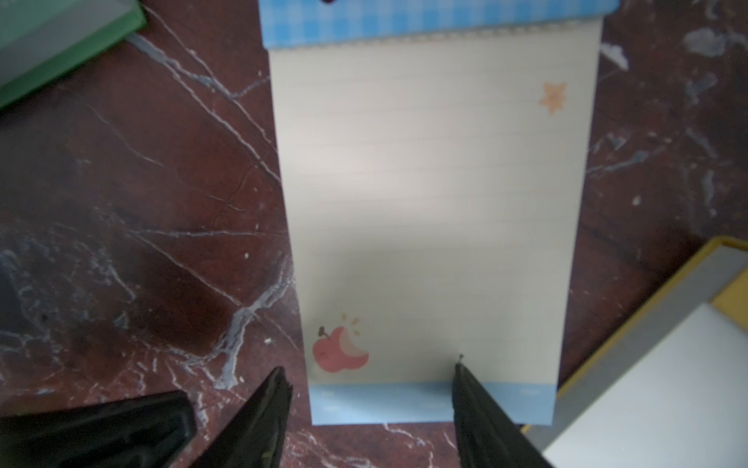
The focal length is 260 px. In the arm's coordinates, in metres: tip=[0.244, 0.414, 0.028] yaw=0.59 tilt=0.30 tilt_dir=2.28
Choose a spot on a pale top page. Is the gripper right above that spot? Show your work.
Pale top page: pixel (432, 166)
Where the gripper would land: (369, 373)
Gap right in the picture ≈ 0.019 m
Gap up in the picture ≈ 0.070 m
Picture right, in the arm's axes = (cos(yaw), sin(yaw)) = (cos(0.59), sin(0.59)) = (0.831, 0.556)
Picture up, in the arm's axes = (-sin(yaw), cos(yaw)) = (-0.556, 0.831)
Move = gap right × picture right + gap up × picture up = 0.019 × (0.831, 0.556) + 0.070 × (-0.556, 0.831) = (-0.023, 0.069) m
Goal = tip + move = (0.244, 0.414) + (-0.023, 0.069) = (0.221, 0.483) m
Distance to move = √((-0.023)² + 0.069²) = 0.073 m
Lined up (within 0.02 m)? 0.073 ≥ 0.02, so no
